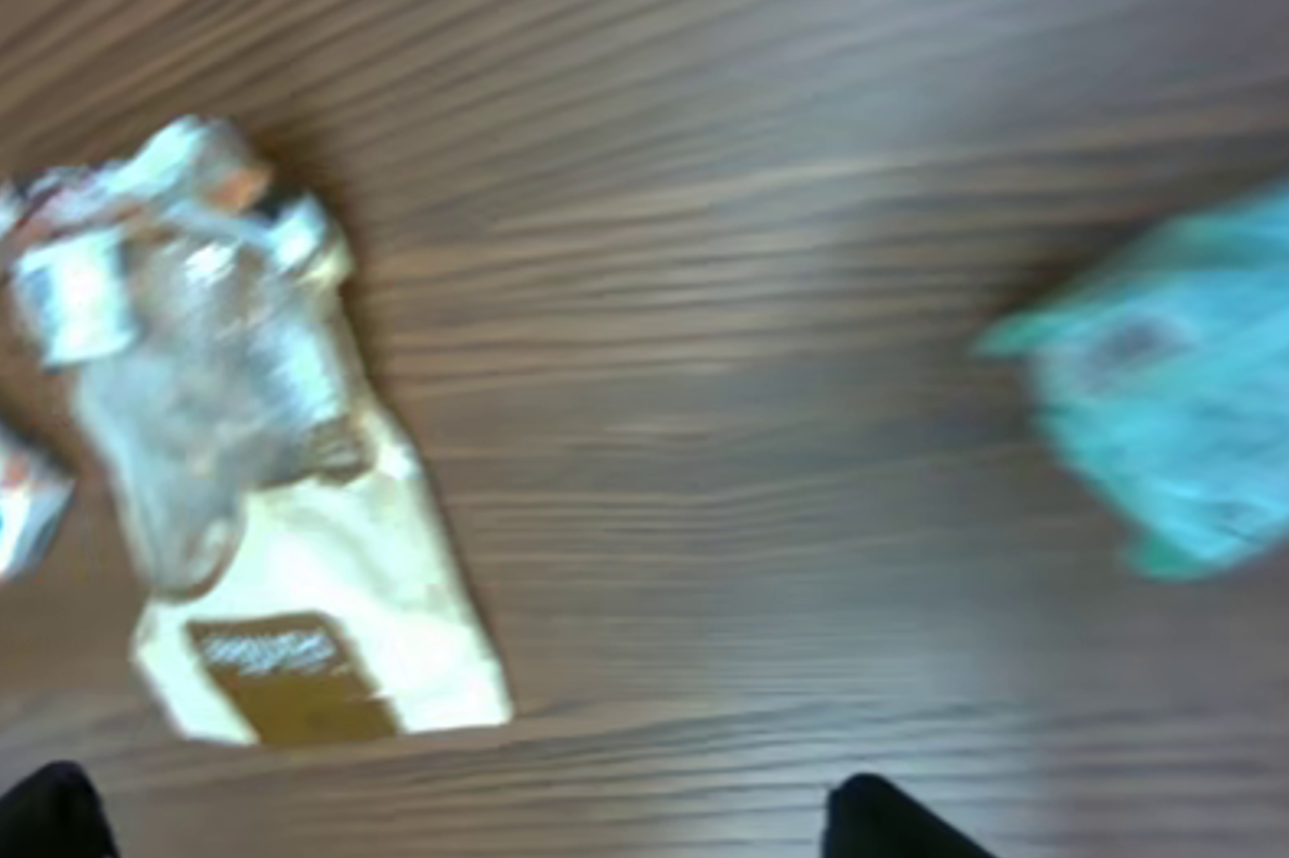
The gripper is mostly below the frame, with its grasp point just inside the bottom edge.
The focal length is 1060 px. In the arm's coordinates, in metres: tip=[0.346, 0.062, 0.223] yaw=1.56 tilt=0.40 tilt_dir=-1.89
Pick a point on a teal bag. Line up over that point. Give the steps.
Teal bag: pixel (1287, 360)
Where the gripper would land: (800, 329)
Offset right in the picture ≈ 0.109 m
Offset up in the picture ≈ 0.008 m (measured in the arm's xy plane; from this camera angle, the point appears below the landing spot)
Picture right, in the arm's axes = (cos(yaw), sin(yaw)) = (cos(1.56), sin(1.56)) = (0.011, 1.000)
Picture up, in the arm's axes = (-sin(yaw), cos(yaw)) = (-1.000, 0.011)
Move = offset right × picture right + offset up × picture up = 0.109 × (0.011, 1.000) + 0.008 × (-1.000, 0.011) = (-0.007, 0.109) m
New position = tip + move = (0.346, 0.062) + (-0.007, 0.109) = (0.339, 0.171) m
Length of the move = √((-0.007)² + 0.109²) = 0.109 m
Lined up before moving (within 0.02 m)? 0.109 ≥ 0.02, so no
